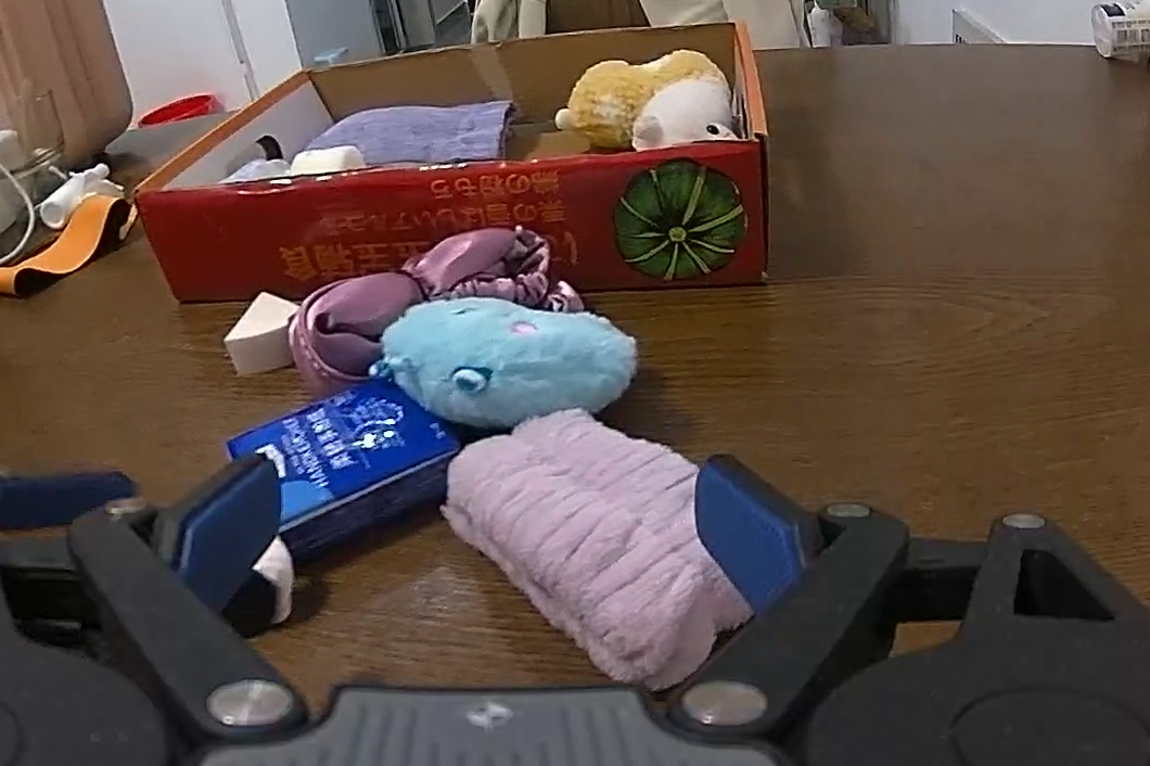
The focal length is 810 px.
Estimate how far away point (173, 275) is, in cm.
43.8
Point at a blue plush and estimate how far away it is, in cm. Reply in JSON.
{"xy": [512, 362], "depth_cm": 25.9}
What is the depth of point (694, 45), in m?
0.517
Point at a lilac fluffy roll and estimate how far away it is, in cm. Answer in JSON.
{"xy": [599, 552], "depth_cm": 19.4}
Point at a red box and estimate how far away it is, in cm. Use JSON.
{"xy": [465, 216], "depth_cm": 37.0}
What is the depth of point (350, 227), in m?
0.389
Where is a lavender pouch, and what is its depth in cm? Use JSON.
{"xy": [420, 129], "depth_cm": 53.5}
